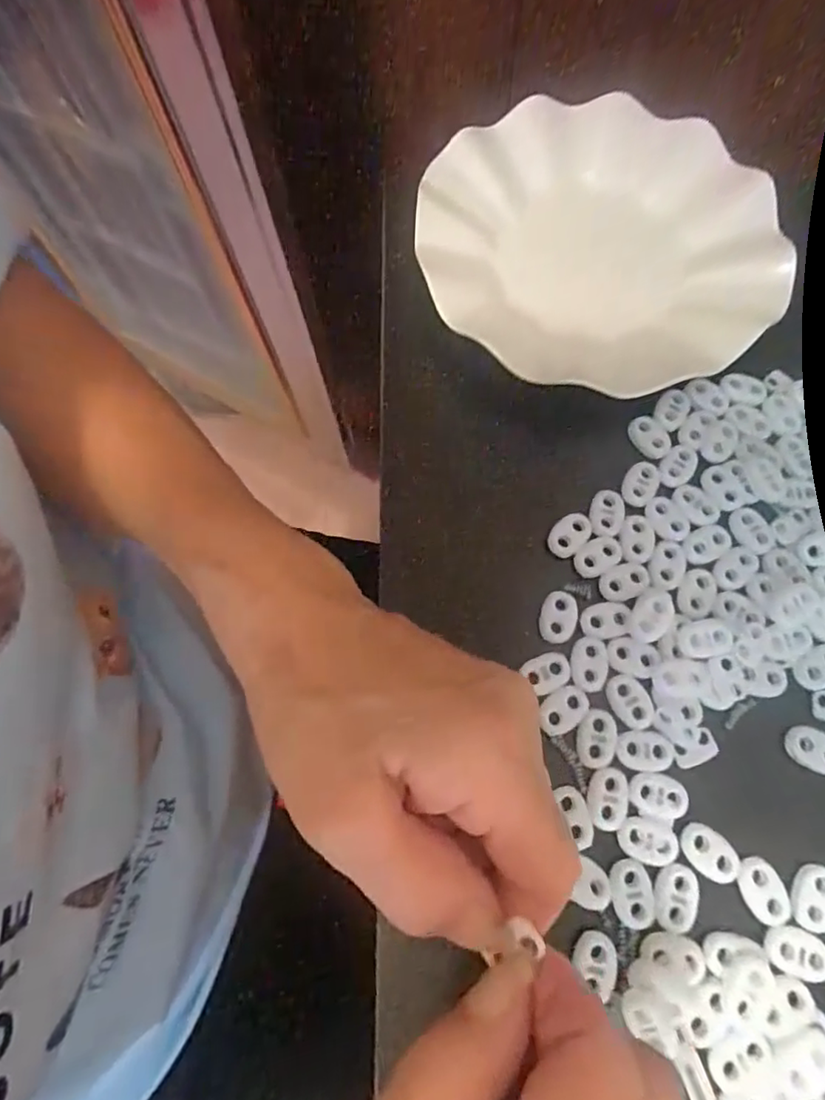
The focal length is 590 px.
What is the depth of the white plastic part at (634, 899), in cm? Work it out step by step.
Opposite edges: (627, 858), (637, 931)
Real size ≈ 2.7 cm
Size in the image = √((637 − 627)² + (931 − 858)²) = 74 px
Distance from the camera = focal length × real size ÷ size in the image = 590 × 2.7 ÷ 74 = 21.5 cm
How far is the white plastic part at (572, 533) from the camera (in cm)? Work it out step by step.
Opposite edges: (586, 516), (552, 553)
Real size ≈ 2.3 cm
Size in the image = √((586 − 552)² + (553 − 516)²) = 50 px
Distance from the camera = focal length × real size ÷ size in the image = 590 × 2.3 ÷ 50 = 27.1 cm
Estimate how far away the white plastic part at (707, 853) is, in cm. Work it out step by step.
Opposite edges: (683, 829), (737, 878)
Real size ≈ 2.8 cm
Size in the image = √((737 − 683)² + (878 − 829)²) = 73 px
Distance from the camera = focal length × real size ÷ size in the image = 590 × 2.8 ÷ 73 = 22.6 cm
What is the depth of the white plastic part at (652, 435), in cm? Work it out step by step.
Opposite edges: (633, 420), (665, 455)
Real size ≈ 2.3 cm
Size in the image = √((665 − 633)² + (455 − 420)²) = 47 px
Distance from the camera = focal length × real size ÷ size in the image = 590 × 2.3 ÷ 47 = 28.9 cm
